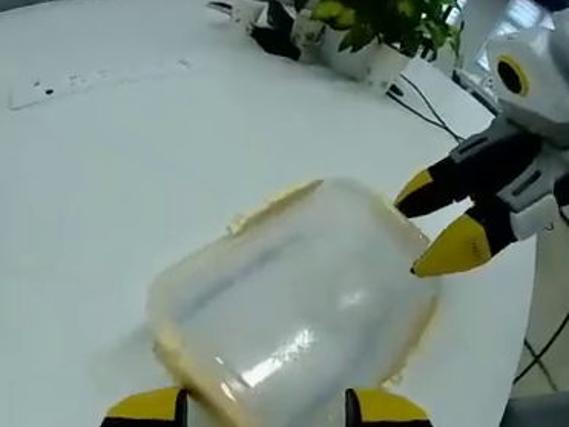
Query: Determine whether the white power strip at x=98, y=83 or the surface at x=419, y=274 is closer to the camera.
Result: It's the surface at x=419, y=274.
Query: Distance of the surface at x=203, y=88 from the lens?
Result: It's 40.3cm away.
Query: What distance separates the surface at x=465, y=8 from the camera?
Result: I'd estimate 368.3cm.
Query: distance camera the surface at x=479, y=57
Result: Depth: 382.1cm.
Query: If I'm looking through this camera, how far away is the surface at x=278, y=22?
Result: Somewhere near 71.7cm.
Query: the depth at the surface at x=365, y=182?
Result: It's roughly 38.0cm from the lens.
